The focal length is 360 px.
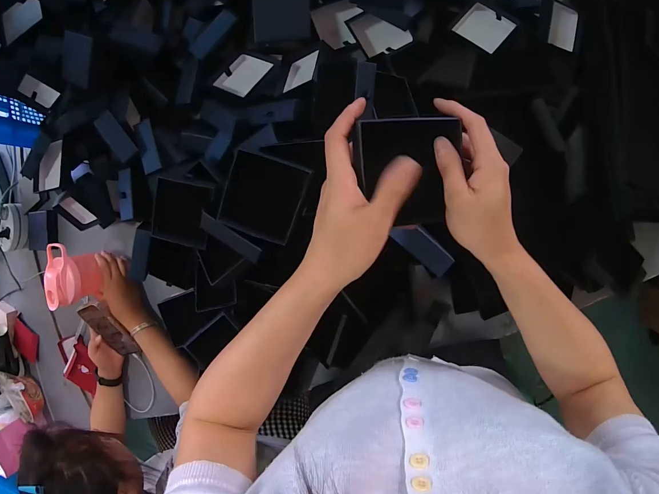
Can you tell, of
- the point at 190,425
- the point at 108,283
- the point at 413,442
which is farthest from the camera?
the point at 108,283

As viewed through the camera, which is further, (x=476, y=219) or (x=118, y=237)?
(x=118, y=237)

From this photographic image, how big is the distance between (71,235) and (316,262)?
0.678 m

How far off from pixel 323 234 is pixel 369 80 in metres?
0.235

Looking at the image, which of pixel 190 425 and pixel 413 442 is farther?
pixel 190 425

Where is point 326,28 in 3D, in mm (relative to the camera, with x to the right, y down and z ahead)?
(-15, -366, 509)

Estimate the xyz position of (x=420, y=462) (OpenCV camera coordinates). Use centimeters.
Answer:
(5.8, 14.4, 19.9)

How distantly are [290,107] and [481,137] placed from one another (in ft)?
0.894

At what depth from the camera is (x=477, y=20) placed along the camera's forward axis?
0.464 metres

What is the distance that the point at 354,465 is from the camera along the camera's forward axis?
19.3cm

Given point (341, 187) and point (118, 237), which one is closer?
point (341, 187)

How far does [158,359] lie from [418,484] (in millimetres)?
546

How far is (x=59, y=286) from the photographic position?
0.464 metres

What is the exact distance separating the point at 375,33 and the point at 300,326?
0.491m

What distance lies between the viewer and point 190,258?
589mm

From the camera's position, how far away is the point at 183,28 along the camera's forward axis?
1.445ft

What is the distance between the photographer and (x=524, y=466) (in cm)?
16.1

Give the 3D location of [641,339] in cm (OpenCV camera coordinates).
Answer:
(151.7, 43.2, 118.3)

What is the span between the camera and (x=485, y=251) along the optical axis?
0.275 m

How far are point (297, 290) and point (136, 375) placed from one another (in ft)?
1.998

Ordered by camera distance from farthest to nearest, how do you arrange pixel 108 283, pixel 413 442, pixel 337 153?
1. pixel 108 283
2. pixel 337 153
3. pixel 413 442

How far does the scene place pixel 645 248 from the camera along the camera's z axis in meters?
0.493

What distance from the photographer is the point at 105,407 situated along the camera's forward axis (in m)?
0.609
